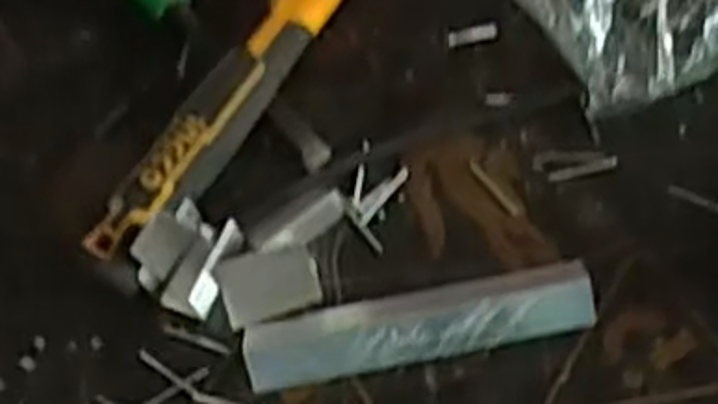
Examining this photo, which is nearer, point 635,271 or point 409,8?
point 635,271

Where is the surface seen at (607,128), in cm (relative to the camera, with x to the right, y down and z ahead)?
(12.2, -3.7, 59.3)

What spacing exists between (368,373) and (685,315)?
148 millimetres

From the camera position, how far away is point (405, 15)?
641 mm

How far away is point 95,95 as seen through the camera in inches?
25.80

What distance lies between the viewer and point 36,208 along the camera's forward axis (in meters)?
0.628

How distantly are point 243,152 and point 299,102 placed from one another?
38 millimetres

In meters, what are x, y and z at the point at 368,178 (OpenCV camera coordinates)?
(0.005, -0.011, 0.600)

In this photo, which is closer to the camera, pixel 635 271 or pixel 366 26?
pixel 635 271

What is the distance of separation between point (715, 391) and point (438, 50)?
22.5cm

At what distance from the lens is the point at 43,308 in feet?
1.966

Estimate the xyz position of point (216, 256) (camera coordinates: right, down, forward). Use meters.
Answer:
(-0.065, 0.026, 0.581)

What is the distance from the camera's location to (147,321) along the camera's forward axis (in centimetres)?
58.4

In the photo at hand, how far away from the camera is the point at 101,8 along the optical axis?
2.216ft

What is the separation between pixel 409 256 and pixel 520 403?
0.304 feet

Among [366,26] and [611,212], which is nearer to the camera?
[611,212]

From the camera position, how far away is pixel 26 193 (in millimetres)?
634

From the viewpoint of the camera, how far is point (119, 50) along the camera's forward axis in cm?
66.5

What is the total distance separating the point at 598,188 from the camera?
58.2 centimetres

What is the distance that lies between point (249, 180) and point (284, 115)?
39mm

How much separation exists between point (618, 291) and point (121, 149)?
26.1 cm
